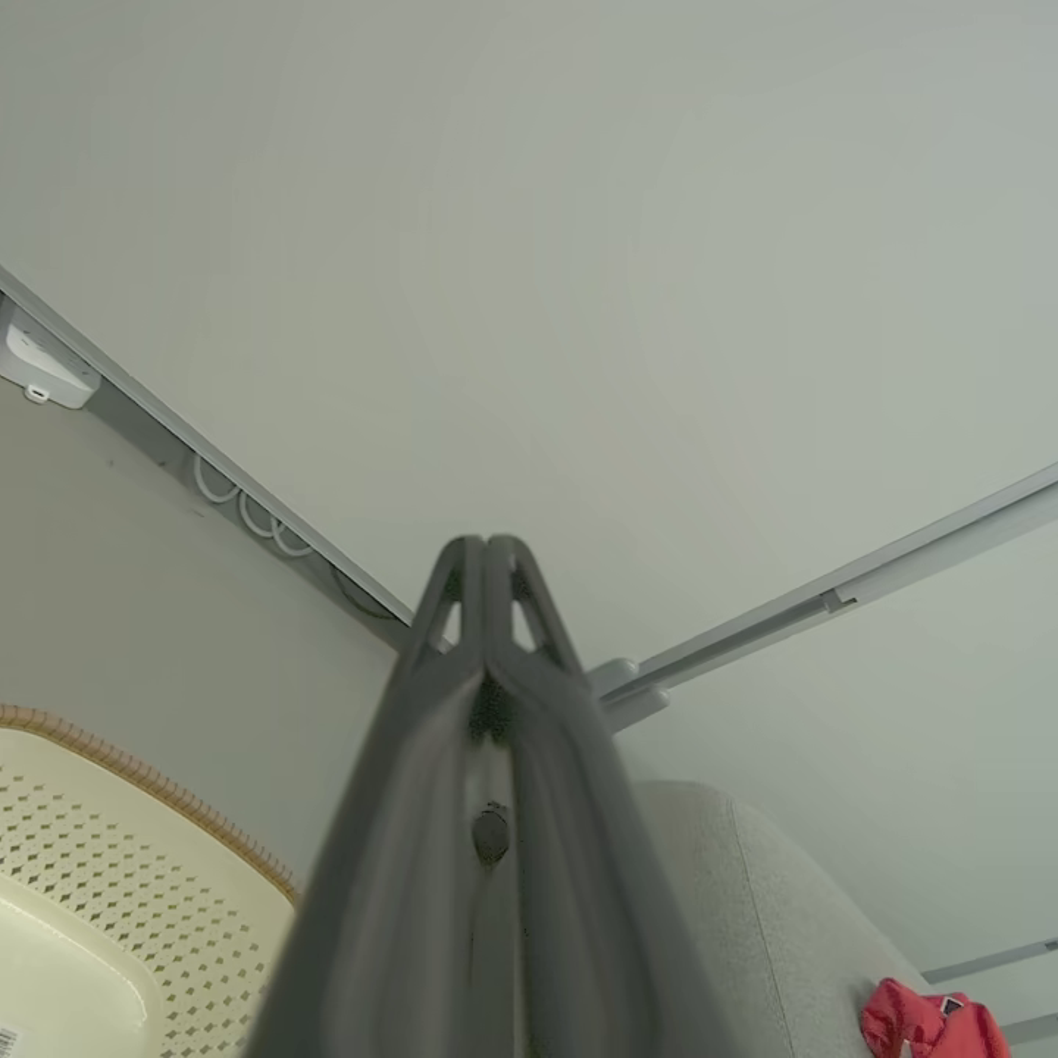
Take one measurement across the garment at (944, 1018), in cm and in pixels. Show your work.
Actual size ≈ 10.2 cm
Opposite edges: (861, 1018), (992, 1018)
Apparent size = 992 - 861 = 131 px
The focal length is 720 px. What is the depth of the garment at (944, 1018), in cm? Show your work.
Depth = focal length · actual size / apparent size = 720 · 10.2 / 131 = 56.1 cm
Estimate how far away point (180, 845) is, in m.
0.438
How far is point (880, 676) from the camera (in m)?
0.918
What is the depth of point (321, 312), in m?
0.643
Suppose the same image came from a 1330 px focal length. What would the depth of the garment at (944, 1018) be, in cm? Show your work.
Depth = focal length · actual size / apparent size = 1330 · 10.2 / 131 = 103.6 cm
